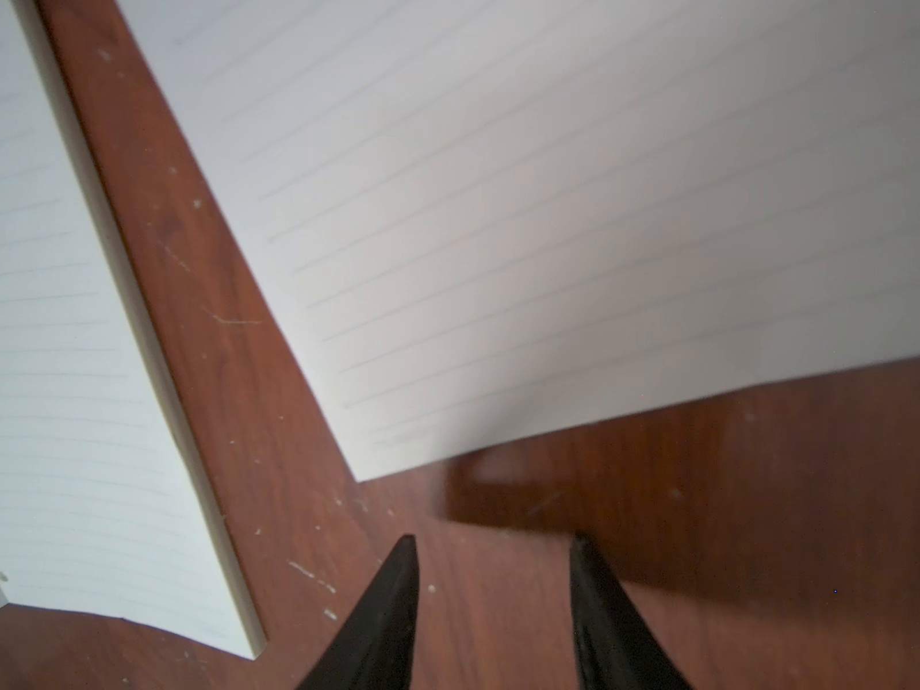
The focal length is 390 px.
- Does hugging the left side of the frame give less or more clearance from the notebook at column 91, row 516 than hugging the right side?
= less
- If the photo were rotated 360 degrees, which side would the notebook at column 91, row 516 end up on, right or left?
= left
